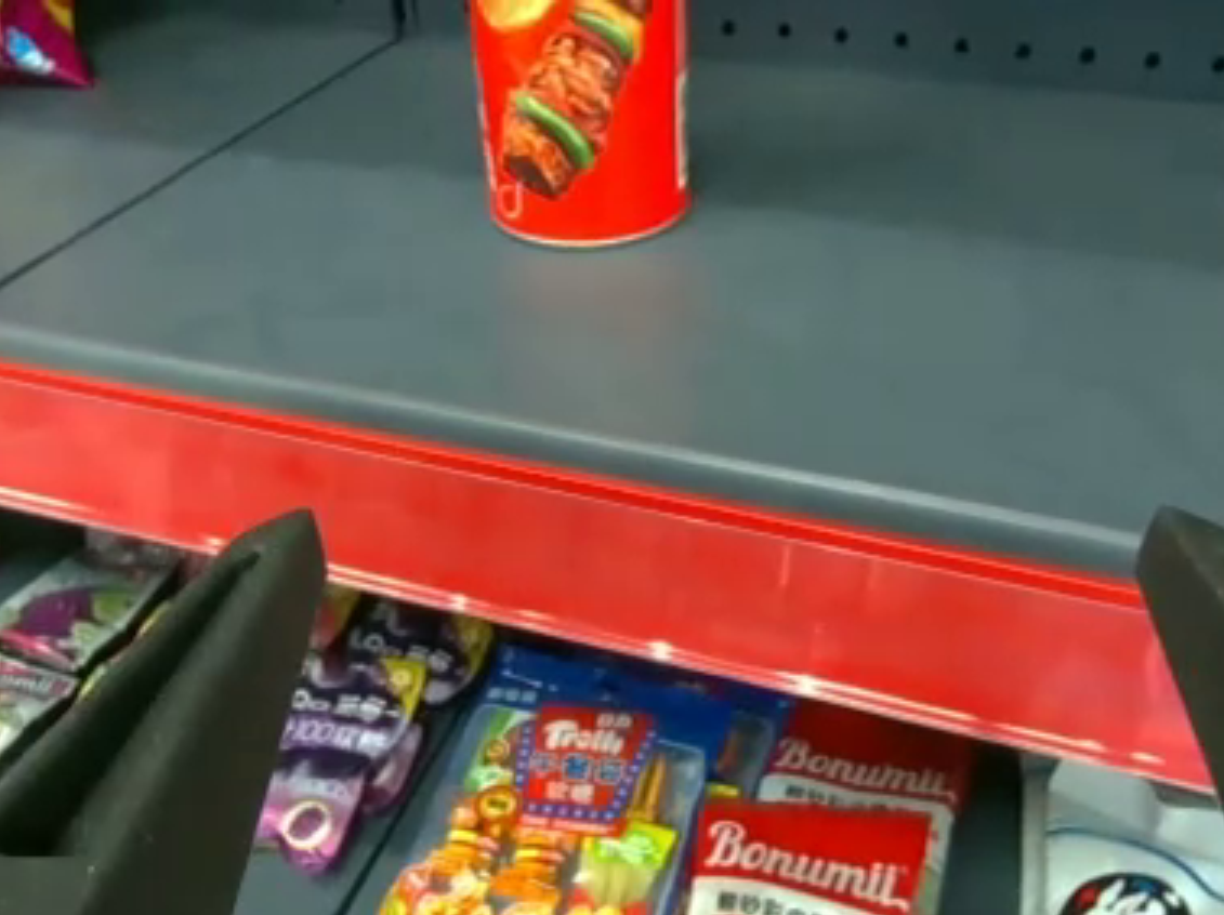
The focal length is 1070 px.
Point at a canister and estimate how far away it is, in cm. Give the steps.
Position in the image: (579, 121)
Edges: (482, 123), (683, 123)
Apparent span = 683 - 482 = 201 px
Physical span ≈ 5.9 cm
Distance from the camera = focal length * physical span / apparent span = 1070 * 5.9 / 201 = 31.4 cm
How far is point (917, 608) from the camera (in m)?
0.234
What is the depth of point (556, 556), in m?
0.254
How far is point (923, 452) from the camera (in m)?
0.248
